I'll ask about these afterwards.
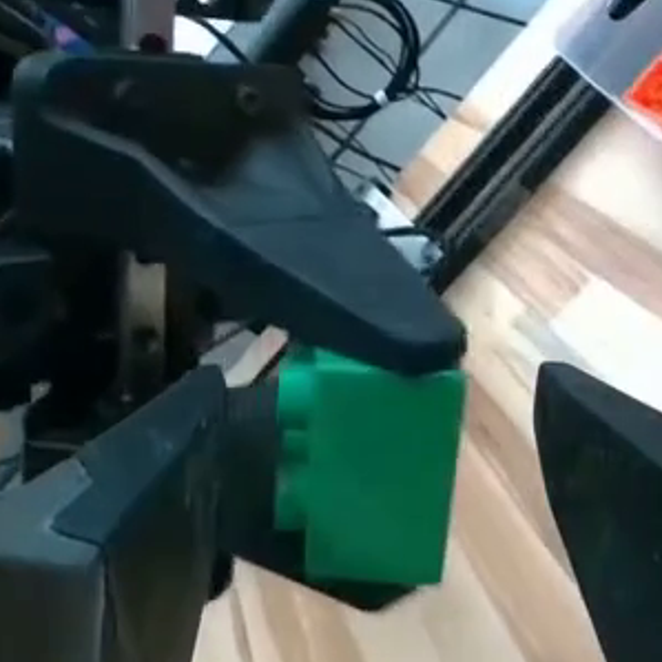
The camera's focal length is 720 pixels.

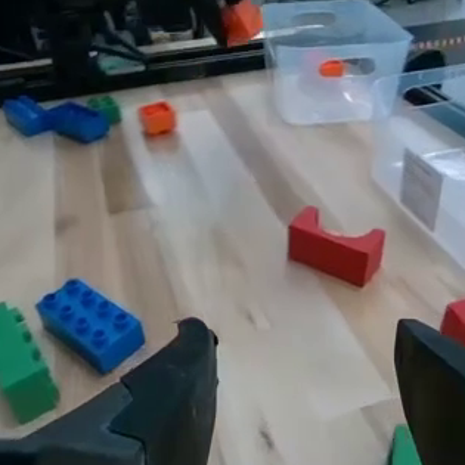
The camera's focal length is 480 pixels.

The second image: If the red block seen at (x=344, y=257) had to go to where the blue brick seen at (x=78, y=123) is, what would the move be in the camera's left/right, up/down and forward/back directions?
24.5 cm left / 14.3 cm up / 17.9 cm forward.
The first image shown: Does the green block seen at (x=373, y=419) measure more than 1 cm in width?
Yes.
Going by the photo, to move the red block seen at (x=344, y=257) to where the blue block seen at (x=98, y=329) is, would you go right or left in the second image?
Left.
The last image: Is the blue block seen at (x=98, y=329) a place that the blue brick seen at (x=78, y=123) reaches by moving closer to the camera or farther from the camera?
Closer.
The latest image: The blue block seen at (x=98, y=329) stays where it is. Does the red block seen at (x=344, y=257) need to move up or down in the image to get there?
Down.
